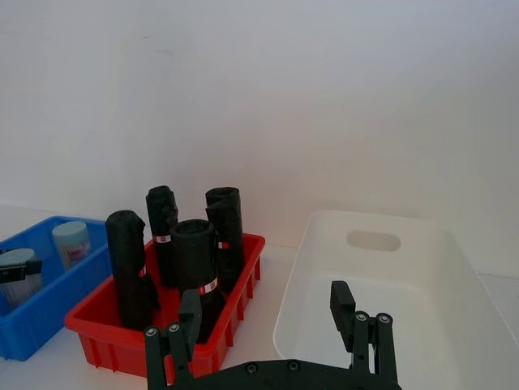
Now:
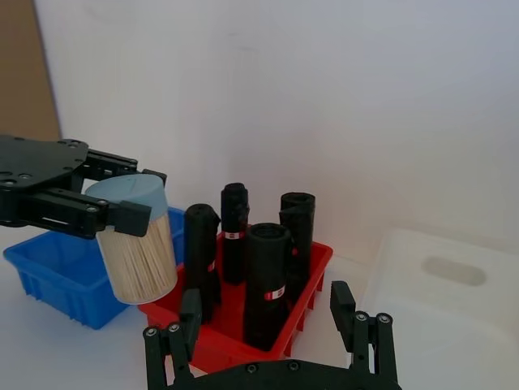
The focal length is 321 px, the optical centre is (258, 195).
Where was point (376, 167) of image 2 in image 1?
[296, 156]
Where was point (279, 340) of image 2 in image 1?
[215, 331]
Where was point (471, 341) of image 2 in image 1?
[393, 300]
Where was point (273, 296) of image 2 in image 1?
[206, 290]
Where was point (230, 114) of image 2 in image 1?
[150, 119]
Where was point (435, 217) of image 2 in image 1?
[353, 195]
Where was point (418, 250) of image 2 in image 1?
[340, 227]
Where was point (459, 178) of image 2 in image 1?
[367, 157]
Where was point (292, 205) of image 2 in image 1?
[217, 200]
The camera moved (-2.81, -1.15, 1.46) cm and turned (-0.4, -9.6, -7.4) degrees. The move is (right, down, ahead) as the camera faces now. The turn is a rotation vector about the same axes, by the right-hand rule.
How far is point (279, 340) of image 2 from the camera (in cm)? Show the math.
In image 1: (215, 331)
Lens distortion: small
Without the rotation = (215, 331) rotated by (0.4, 9.6, 7.4) degrees = (252, 324)
Shift in x = 252 − 279 = -27 px
Pixels from centre = 252 − 258 = -6 px
Depth = (focal length × move right − pixels from centre × move ahead) / shift = (321 × (-2.81) − (-6) × 1.46) / (-27) = (-902.01 − (-8.76)) / (-27) = -893.25 / (-27) = 33.1 cm
